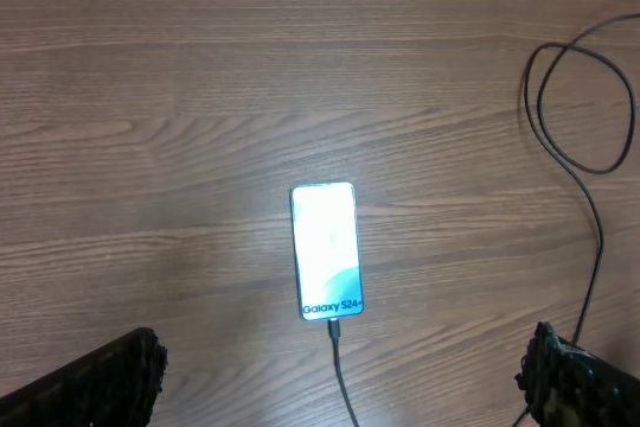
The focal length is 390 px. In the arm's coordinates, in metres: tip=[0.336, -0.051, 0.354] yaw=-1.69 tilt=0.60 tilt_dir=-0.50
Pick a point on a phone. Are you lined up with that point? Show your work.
Phone: pixel (322, 202)
Spot straight below the gripper: (269, 273)
Gap right in the picture ≈ 0.060 m
Gap up in the picture ≈ 0.083 m
Picture right, in the arm's axes = (cos(yaw), sin(yaw)) = (cos(-1.69), sin(-1.69)) = (-0.119, -0.993)
Picture up, in the arm's axes = (-sin(yaw), cos(yaw)) = (0.993, -0.119)
Move = gap right × picture right + gap up × picture up = 0.060 × (-0.119, -0.993) + 0.083 × (0.993, -0.119) = (0.075, -0.069) m
New position = tip + move = (0.336, -0.051) + (0.075, -0.069) = (0.411, -0.120) m
Distance to move = √(0.075² + (-0.069)²) = 0.102 m
Lined up (within 0.02 m)? 0.102 ≥ 0.02, so no
